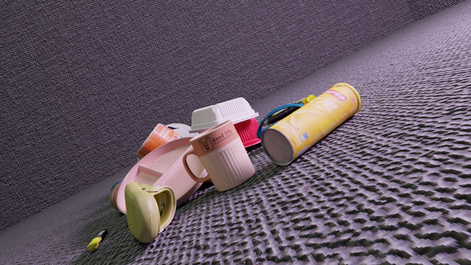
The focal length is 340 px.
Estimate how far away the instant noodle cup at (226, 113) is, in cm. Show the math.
Opposite edges: (189, 131), (257, 113)
Real size across the line of sight ≈ 18.2 cm
Size in pixels = sqrt((257 - 189)^2 + (131 - 113)^2) = 70 px
Depth = focal length * real size / size in pixels = 340 * 18.2 / 70 = 88.4 cm
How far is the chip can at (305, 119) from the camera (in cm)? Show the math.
Opposite edges: (266, 154), (356, 90)
Real size across the line of sight ≈ 20.0 cm
Size in pixels = sqrt((356 - 266)^2 + (154 - 90)^2) = 110 px
Depth = focal length * real size / size in pixels = 340 * 20.0 / 110 = 61.8 cm
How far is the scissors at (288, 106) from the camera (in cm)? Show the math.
Opposite edges: (267, 114), (308, 100)
Real size across the line of sight ≈ 16.3 cm
Size in pixels = sqrt((308 - 267)^2 + (114 - 100)^2) = 43 px
Depth = focal length * real size / size in pixels = 340 * 16.3 / 43 = 128.9 cm
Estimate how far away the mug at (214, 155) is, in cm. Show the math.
Opposite edges: (203, 132), (229, 189)
Real size across the line of sight ≈ 11.5 cm
Size in pixels = sqrt((229 - 203)^2 + (189 - 132)^2) = 63 px
Depth = focal length * real size / size in pixels = 340 * 11.5 / 63 = 62.1 cm
